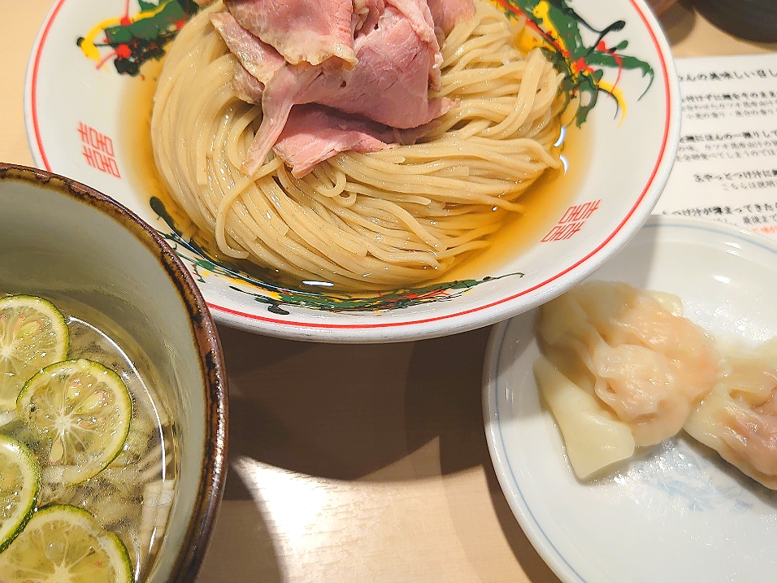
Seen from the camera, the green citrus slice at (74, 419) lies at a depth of 202 mm.
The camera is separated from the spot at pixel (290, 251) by 282 mm.
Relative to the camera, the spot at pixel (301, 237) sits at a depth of 284 mm.
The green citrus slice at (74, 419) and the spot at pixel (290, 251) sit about 107 mm from each other.
